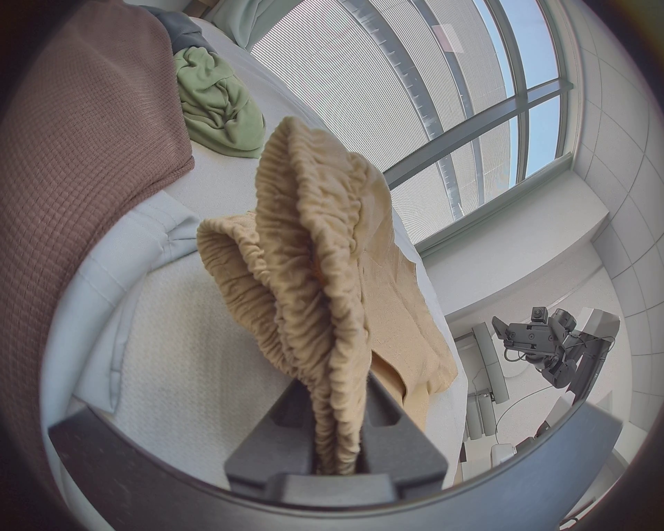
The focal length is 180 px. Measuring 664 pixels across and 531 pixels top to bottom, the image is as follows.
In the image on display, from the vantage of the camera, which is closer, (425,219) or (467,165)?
(467,165)

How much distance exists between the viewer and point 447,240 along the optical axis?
6.112ft

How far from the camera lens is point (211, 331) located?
6.4 centimetres

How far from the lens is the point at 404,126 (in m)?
1.033

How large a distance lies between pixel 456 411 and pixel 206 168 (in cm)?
64.2

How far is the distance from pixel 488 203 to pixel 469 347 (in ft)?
5.959

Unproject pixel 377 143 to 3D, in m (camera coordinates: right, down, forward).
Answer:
(0.329, -0.894, 1.128)

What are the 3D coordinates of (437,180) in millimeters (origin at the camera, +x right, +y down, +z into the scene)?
(940, -760, 1353)

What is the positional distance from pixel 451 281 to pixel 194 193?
7.313 ft

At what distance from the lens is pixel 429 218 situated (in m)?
1.716

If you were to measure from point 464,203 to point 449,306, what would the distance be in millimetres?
1138

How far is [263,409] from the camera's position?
0.211ft

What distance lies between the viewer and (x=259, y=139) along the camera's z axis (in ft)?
0.445

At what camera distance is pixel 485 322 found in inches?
71.49

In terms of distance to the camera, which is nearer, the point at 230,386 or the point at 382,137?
the point at 230,386

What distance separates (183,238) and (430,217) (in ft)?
6.679

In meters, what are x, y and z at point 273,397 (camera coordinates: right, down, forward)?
(-0.028, 0.063, 0.071)

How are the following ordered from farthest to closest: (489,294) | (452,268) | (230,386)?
(452,268), (489,294), (230,386)

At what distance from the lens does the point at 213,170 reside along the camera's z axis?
0.101m

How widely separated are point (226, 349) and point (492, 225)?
2.463m

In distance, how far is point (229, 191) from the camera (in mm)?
107

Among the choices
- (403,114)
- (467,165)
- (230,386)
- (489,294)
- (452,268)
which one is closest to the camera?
(230,386)
